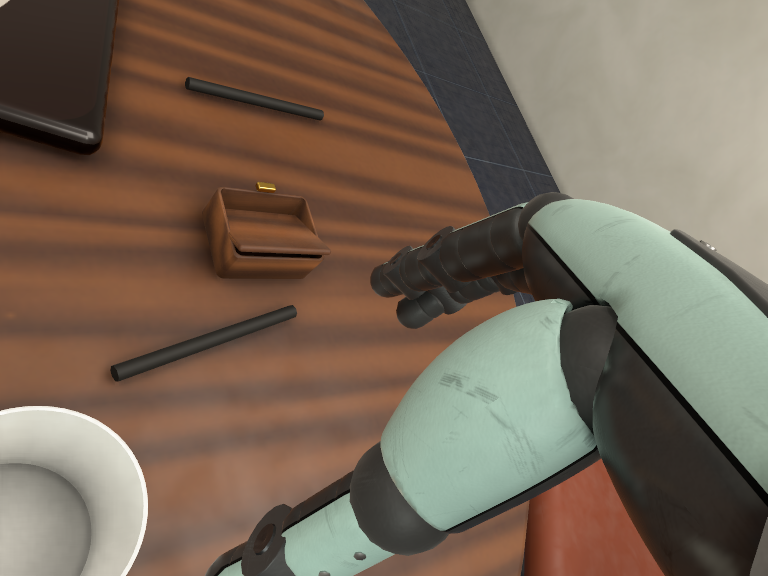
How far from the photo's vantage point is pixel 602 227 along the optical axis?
3.65 inches

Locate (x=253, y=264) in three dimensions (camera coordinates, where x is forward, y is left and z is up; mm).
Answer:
(471, 109, 20)

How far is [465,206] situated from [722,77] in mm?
2045

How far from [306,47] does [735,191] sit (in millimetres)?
2094

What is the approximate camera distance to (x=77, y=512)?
1.089 feet

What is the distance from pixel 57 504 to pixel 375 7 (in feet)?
8.408

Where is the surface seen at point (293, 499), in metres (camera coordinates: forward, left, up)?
(0.426, 0.068, -0.160)

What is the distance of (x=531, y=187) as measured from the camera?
260.1cm

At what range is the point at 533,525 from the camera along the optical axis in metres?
1.005

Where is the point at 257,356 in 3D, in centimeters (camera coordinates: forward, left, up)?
(46.5, 10.4, -5.7)

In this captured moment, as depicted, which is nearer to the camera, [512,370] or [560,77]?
[512,370]

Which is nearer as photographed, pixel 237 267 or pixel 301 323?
pixel 237 267

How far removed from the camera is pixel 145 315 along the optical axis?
42.3cm

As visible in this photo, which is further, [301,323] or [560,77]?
[560,77]

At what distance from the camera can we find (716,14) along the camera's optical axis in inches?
88.61

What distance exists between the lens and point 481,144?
2497 mm

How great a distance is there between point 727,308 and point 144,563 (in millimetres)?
379

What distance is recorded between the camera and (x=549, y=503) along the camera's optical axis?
1.019m

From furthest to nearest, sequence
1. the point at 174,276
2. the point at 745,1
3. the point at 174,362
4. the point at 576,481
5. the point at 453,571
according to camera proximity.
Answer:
the point at 745,1, the point at 576,481, the point at 453,571, the point at 174,276, the point at 174,362

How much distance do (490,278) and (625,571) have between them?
1.101m

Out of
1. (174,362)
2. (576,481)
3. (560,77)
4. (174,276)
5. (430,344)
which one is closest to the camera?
(174,362)

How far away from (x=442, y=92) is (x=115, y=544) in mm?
2458

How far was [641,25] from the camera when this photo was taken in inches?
97.31
